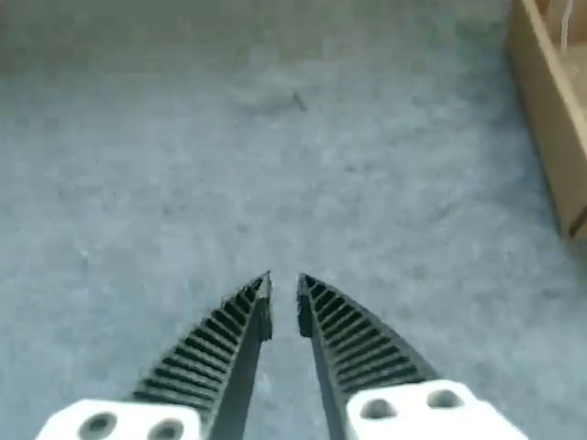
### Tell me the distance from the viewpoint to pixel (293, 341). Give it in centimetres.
18.1 cm

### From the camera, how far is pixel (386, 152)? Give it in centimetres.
23.2 cm

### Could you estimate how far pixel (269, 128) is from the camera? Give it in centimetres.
26.0 cm

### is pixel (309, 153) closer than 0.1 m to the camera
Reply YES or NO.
NO

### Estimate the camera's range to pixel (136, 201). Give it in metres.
0.245 m

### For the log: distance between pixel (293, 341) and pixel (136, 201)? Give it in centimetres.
13.0 cm

